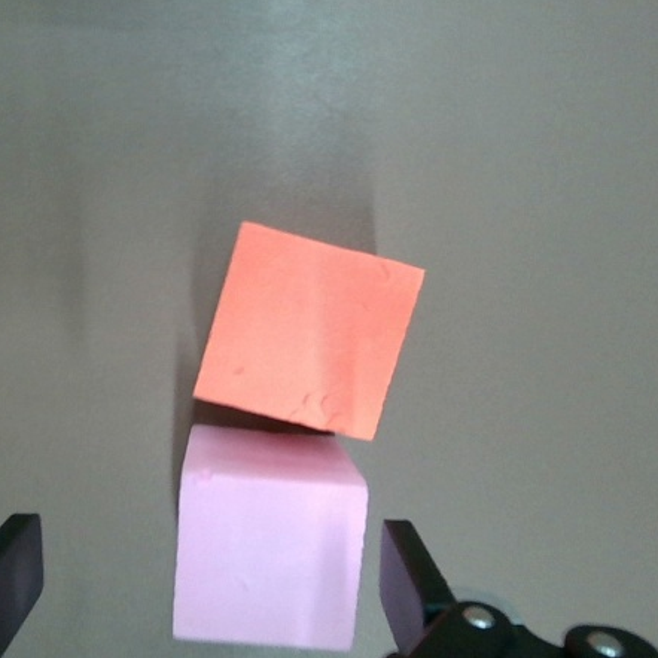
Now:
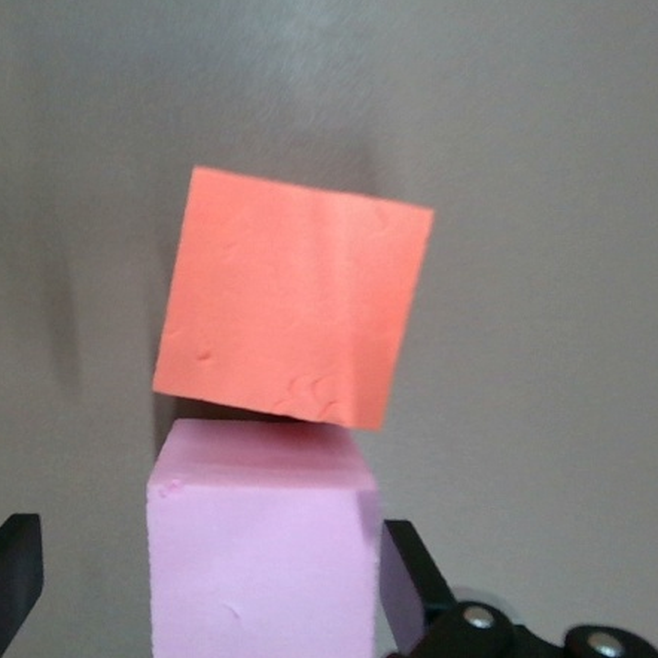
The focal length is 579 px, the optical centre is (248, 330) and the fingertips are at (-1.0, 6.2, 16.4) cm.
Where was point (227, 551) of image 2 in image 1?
[243, 532]
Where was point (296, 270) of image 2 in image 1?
[316, 308]
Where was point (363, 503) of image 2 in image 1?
[356, 498]
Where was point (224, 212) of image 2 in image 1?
[263, 258]
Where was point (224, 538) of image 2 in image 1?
[241, 521]
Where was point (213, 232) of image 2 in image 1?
[253, 274]
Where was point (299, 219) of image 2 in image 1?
[322, 268]
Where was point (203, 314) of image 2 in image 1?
[240, 338]
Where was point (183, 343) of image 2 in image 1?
[223, 359]
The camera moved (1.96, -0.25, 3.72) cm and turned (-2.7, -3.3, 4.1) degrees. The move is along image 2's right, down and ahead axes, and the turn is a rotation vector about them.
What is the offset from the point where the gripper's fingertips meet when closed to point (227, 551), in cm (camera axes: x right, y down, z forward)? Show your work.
Match in image 1: (243, 532)
Lens distortion: small
Corrected for the turn = (243, 532) rotated by (2.7, 3.3, -4.1) degrees = (289, 501)
Disparity in x = 289 - 227 = 62 px
Pixels from centre = 289 - 248 = 41 px
Depth = (focal length * move right - pixels from centre * move ahead) / disparity = (579 * 1.96 - 41 * 3.72) / 62 = (1134.84 - 152.52) / 62 = 982.32 / 62 = 15.8 cm
Right of the camera = (x - centre x) * depth / focal length = (227 - 248) * 15.8 / 579 = -0.6 cm
Down from the camera = (y - centre y) * depth / focal length = (551 - 330) * 15.8 / 579 = 6.0 cm
From the fingertips = (right, down, depth) - fingertips = (-0.6, 6.0, 15.8) - (-1.0, 6.2, 16.4) = (0.4, -0.2, -0.6) cm
Between the fingers? yes
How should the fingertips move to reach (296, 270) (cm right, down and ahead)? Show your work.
Match in image 1: (316, 308)
Lens distortion: small
Corrected for the turn = (316, 308) rotated by (2.7, 3.3, -4.1) degrees = (348, 274)
Disparity in x = 348 - 296 = 52 px
Pixels from centre = 348 - 248 = 100 px
Depth = (focal length * move right - pixels from centre * move ahead) / disparity = (579 * 1.96 - 100 * 3.72) / 52 = (1134.84 - 372) / 52 = 762.84 / 52 = 14.7 cm
Right of the camera = (x - centre x) * depth / focal length = (296 - 248) * 14.7 / 579 = 1.2 cm
Down from the camera = (y - centre y) * depth / focal length = (270 - 330) * 14.7 / 579 = -1.5 cm
From the fingertips = (right, down, depth) - fingertips = (1.2, -1.5, 14.7) - (-1.0, 6.2, 16.4) = (2.2, -7.7, -1.7) cm
Between the fingers? no
